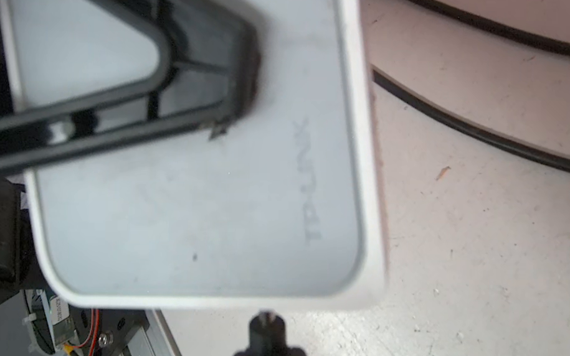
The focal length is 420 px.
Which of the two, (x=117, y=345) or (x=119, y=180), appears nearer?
(x=119, y=180)

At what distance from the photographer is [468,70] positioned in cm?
24.2

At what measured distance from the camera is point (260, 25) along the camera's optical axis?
0.222 feet

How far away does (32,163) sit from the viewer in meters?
0.074

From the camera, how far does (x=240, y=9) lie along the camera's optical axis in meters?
0.068

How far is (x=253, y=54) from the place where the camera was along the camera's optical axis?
6.7 cm

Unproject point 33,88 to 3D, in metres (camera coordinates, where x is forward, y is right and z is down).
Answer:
(0.079, -0.050, -0.017)

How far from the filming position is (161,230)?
3.10 inches

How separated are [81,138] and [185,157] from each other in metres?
0.019

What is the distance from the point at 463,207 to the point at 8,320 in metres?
0.473

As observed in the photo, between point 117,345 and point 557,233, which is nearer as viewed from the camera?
point 557,233

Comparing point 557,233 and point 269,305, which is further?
point 557,233

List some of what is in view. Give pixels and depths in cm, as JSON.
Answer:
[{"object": "switch", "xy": [194, 162], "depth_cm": 7.5}, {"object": "small black round plug", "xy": [267, 335], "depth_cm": 9.6}]

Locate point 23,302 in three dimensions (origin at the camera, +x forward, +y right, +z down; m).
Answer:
(0.440, -0.276, 0.121)

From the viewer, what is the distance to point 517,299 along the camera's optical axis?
21.4cm

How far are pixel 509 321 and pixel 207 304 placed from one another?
0.187 meters

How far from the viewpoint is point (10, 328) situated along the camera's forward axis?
450 millimetres
